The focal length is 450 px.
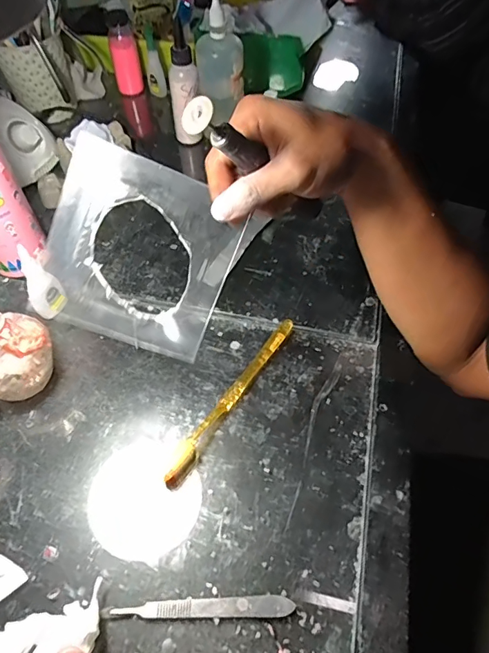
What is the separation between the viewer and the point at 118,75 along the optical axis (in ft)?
2.31

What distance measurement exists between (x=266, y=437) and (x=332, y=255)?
22.7 centimetres

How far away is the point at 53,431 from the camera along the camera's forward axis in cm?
38.6

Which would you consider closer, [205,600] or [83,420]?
[205,600]

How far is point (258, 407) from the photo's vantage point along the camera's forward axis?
39.5cm

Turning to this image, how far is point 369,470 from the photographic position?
0.36 m

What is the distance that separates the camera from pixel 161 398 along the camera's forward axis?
40.1cm

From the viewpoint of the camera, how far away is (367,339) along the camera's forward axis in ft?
1.43

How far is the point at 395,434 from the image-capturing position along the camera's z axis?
0.38m

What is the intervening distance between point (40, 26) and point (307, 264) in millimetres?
482

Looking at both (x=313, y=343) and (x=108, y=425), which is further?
(x=313, y=343)

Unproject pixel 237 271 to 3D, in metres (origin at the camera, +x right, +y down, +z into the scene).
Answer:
(-0.007, -0.060, 0.492)

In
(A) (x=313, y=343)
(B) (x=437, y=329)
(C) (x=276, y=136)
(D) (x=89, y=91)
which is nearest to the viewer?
(C) (x=276, y=136)

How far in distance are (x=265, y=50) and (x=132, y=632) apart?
711 mm

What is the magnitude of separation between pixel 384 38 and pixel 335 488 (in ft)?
2.75

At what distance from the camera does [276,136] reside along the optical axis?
0.989ft

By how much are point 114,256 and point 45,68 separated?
12.45 inches

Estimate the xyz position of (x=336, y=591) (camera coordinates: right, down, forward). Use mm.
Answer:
(64, 184, 311)

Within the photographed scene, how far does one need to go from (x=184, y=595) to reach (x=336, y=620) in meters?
0.10

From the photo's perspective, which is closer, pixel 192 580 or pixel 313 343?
pixel 192 580

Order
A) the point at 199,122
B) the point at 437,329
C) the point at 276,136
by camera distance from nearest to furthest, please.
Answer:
the point at 199,122 < the point at 276,136 < the point at 437,329

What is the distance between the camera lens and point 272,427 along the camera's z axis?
1.255ft

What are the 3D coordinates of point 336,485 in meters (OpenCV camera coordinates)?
(0.073, 0.126, 0.355)
